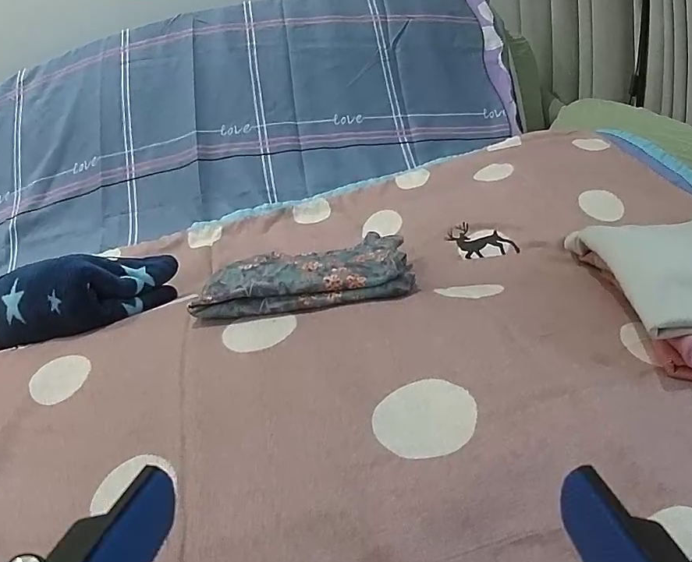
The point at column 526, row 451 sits 25 cm from the camera.
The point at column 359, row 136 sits 103 cm from the camera.
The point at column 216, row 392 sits 35 cm from the camera.
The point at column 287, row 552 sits 23 cm from the camera.
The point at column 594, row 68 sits 109 cm from the camera.
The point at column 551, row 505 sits 22 cm from the camera.
